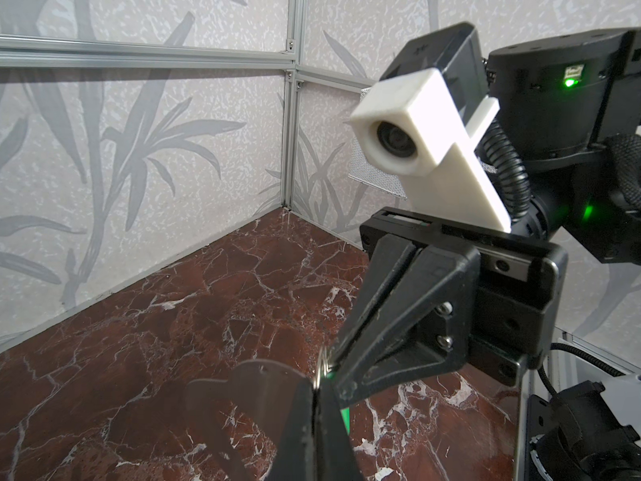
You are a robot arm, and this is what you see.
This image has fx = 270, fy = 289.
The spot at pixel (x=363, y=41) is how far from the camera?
24.2 inches
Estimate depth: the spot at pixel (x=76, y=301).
20.4 inches
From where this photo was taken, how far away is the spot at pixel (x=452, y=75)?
3.7 inches
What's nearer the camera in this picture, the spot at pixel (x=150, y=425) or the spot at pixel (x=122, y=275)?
the spot at pixel (x=150, y=425)
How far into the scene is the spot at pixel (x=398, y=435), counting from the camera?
16.0 inches
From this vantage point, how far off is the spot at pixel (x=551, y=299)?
4.6 inches
